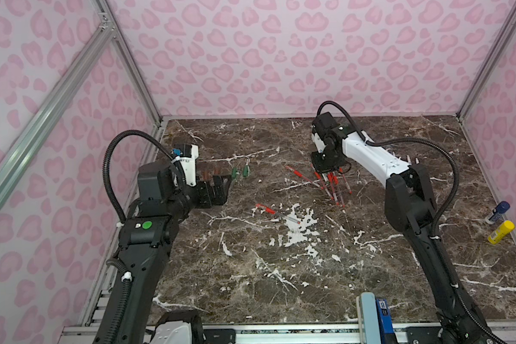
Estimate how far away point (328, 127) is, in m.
0.885
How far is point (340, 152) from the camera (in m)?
0.817
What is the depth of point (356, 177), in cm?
105.2
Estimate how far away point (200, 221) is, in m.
0.958
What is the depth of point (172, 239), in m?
0.557
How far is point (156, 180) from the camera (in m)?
0.567
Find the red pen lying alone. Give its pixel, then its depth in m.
(259, 205), 0.990 m
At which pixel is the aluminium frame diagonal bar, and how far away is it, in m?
(94, 49), 0.854 m
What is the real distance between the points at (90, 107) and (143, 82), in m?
0.256
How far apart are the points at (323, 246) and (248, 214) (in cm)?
24.5
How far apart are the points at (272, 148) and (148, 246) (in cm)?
66.2
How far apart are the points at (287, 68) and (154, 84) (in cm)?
48.5
